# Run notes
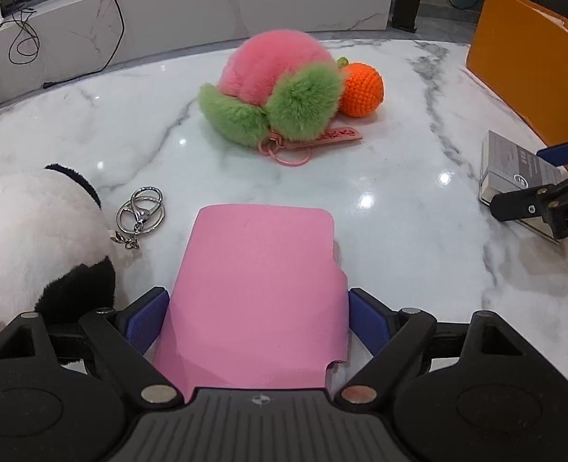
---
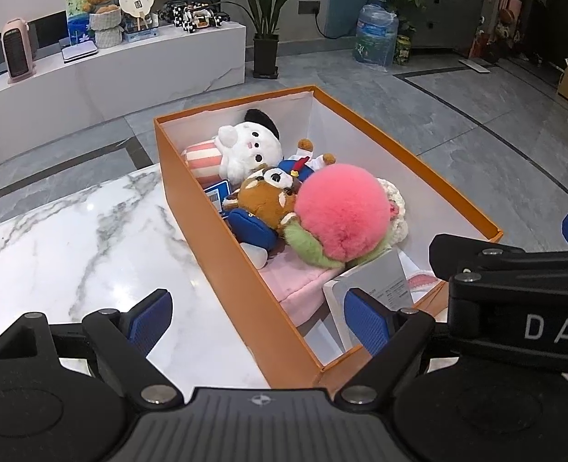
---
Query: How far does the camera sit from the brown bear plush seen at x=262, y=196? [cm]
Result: 29.0 cm
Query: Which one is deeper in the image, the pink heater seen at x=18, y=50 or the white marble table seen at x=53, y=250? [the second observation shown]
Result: the pink heater
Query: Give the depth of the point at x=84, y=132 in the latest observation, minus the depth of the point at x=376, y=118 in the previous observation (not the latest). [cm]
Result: 93.2 cm
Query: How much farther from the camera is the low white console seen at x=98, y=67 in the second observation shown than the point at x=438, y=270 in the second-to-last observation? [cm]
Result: 89.7 cm
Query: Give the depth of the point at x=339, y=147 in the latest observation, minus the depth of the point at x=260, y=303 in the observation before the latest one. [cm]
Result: 28.5 cm
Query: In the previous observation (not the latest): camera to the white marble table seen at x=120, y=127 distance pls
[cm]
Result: 23.7 cm
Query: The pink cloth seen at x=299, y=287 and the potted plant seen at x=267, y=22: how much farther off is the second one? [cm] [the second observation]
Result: 119.7 cm
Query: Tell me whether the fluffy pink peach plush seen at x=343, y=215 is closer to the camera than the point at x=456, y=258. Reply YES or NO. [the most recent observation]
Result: NO
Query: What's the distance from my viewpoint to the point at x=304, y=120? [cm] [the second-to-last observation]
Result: 19.7 cm
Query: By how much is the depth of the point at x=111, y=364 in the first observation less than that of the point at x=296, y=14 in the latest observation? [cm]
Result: 169.5 cm
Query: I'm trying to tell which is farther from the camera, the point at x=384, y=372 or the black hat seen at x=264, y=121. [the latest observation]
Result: the black hat seen at x=264, y=121
